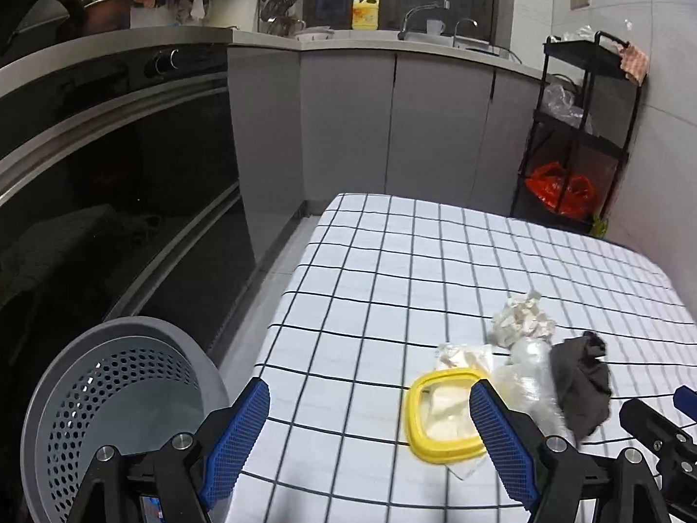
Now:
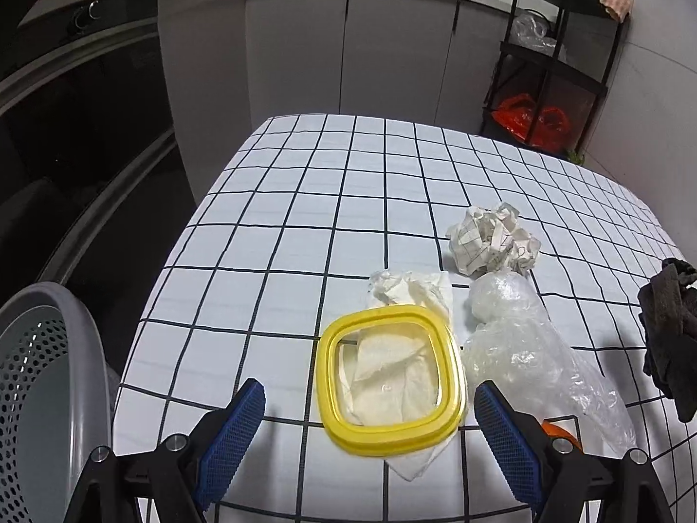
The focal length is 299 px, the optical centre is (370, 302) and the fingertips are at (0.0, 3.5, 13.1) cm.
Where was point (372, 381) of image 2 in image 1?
[441, 415]
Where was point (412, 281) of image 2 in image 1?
[467, 351]
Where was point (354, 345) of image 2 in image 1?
[428, 393]
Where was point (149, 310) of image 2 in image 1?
[265, 358]
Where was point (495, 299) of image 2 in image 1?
[517, 353]
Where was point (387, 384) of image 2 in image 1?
[450, 417]
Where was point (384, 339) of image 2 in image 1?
[449, 389]
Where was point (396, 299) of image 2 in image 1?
[456, 363]
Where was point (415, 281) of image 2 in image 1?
[469, 351]
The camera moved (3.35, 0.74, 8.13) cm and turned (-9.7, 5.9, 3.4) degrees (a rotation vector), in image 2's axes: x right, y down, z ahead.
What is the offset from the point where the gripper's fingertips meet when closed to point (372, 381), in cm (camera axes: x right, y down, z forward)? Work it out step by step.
Same point in image 1: (441, 415)
Lens distortion: too large to triangulate
Depth by eye ≈ 13.7 cm
Right of the camera = (x - centre x) * depth / focal length = (372 - 370) * 13.7 / 299 = 0.1 cm
Down from the camera = (y - centre y) * depth / focal length = (381 - 302) * 13.7 / 299 = 3.6 cm
Offset = (right, down, depth) - fingertips = (0.1, 3.6, 13.7) - (0.0, 3.5, 13.1) = (0.1, 0.1, 0.6) cm
Would the fingertips close on that exact spot? maybe
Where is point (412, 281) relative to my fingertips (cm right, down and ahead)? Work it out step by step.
Same point in image 1: (467, 351)
Lens distortion: too large to triangulate
Depth by eye ≈ 17.2 cm
Right of the camera = (x - centre x) * depth / focal length = (412 - 370) * 17.2 / 299 = 2.4 cm
Down from the camera = (y - centre y) * depth / focal length = (281 - 302) * 17.2 / 299 = -1.2 cm
Offset = (right, down, depth) - fingertips = (2.4, -1.2, 17.2) - (0.0, 3.5, 13.1) = (2.4, -4.7, 4.1) cm
Would the fingertips close on that exact spot? no
